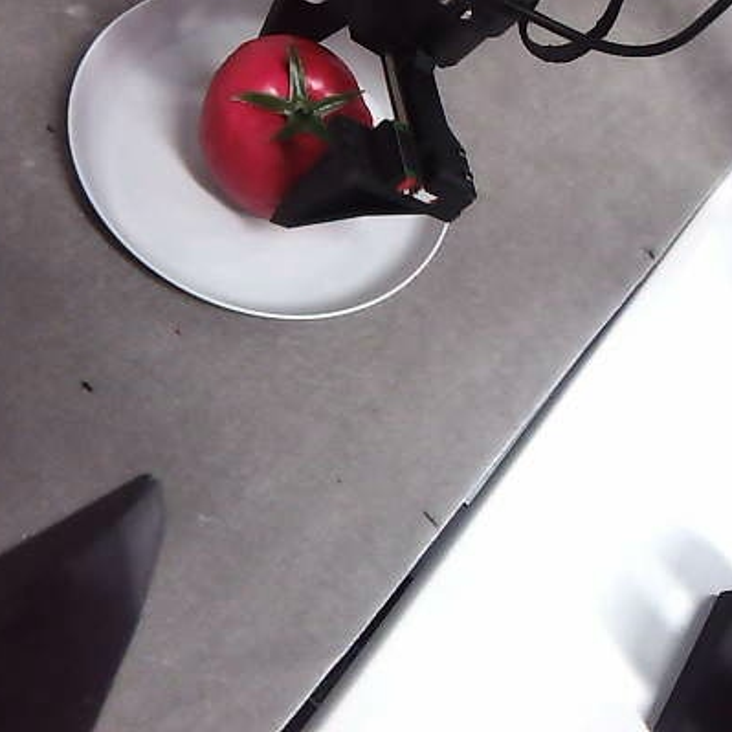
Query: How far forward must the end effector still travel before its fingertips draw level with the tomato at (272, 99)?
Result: 252 mm or so.
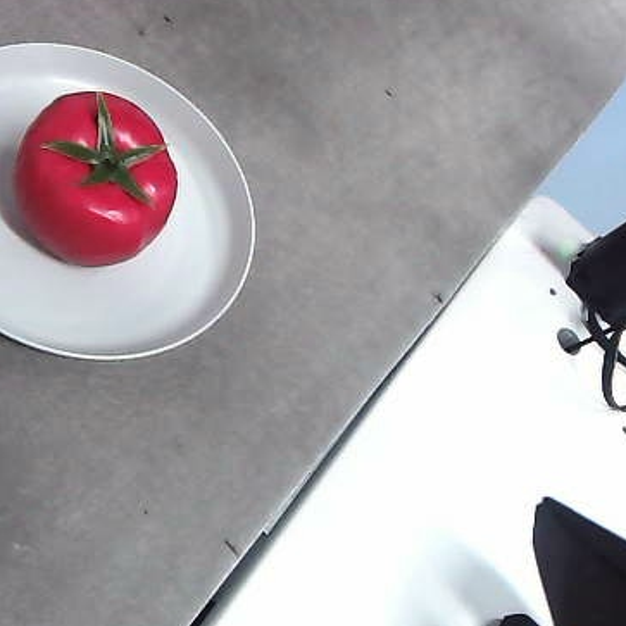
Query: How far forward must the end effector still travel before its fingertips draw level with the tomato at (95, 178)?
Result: 252 mm or so.
